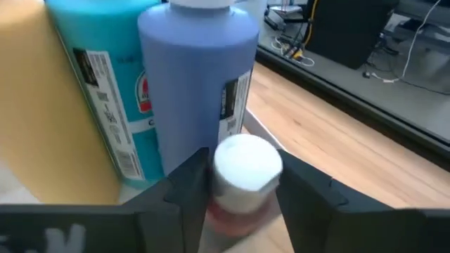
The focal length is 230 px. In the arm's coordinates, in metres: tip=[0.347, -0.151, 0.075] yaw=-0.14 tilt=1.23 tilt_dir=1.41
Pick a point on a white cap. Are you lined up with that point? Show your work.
White cap: pixel (245, 168)
Where the gripper would land if it went straight down: (245, 166)
Offset right in the image ≈ -0.003 m
Offset up in the image ≈ -0.015 m
Image right, in the arm's axes = (cos(yaw), sin(yaw)) = (cos(-0.14), sin(-0.14)) = (0.990, -0.140)
Image up, in the arm's axes = (-sin(yaw), cos(yaw)) = (0.140, 0.990)
Move = offset right * image right + offset up * image up = -0.003 * (0.990, -0.140) + (-0.015) * (0.140, 0.990) = (-0.005, -0.014) m
New position = tip + move = (0.347, -0.151) + (-0.005, -0.014) = (0.342, -0.165) m
Distance to move = sqrt((-0.005)^2 + (-0.014)^2) = 0.015 m
Lined up (within 0.02 m)? 0.015 < 0.02, so yes
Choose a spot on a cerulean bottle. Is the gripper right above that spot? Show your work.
Cerulean bottle: pixel (115, 105)
Where the gripper would land if it went straight down: (245, 166)
Offset right in the image ≈ -0.067 m
Offset up in the image ≈ 0.026 m
Image right, in the arm's axes = (cos(yaw), sin(yaw)) = (cos(-0.14), sin(-0.14)) = (0.990, -0.140)
Image up, in the arm's axes = (-sin(yaw), cos(yaw)) = (0.140, 0.990)
Move = offset right * image right + offset up * image up = -0.067 * (0.990, -0.140) + 0.026 * (0.140, 0.990) = (-0.063, 0.035) m
New position = tip + move = (0.347, -0.151) + (-0.063, 0.035) = (0.284, -0.116) m
Distance to move = sqrt((-0.063)^2 + 0.035^2) = 0.072 m
Lined up (within 0.02 m)? 0.072 >= 0.02, so no
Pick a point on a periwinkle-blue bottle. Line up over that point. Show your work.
Periwinkle-blue bottle: pixel (200, 77)
Where the gripper would land if it went straight down: (245, 166)
Offset right in the image ≈ -0.021 m
Offset up in the image ≈ 0.004 m
Image right, in the arm's axes = (cos(yaw), sin(yaw)) = (cos(-0.14), sin(-0.14)) = (0.990, -0.140)
Image up, in the arm's axes = (-sin(yaw), cos(yaw)) = (0.140, 0.990)
Move = offset right * image right + offset up * image up = -0.021 * (0.990, -0.140) + 0.004 * (0.140, 0.990) = (-0.020, 0.007) m
New position = tip + move = (0.347, -0.151) + (-0.020, 0.007) = (0.327, -0.144) m
Distance to move = sqrt((-0.020)^2 + 0.007^2) = 0.021 m
Lined up already (within 0.02 m)? 0.021 >= 0.02, so no
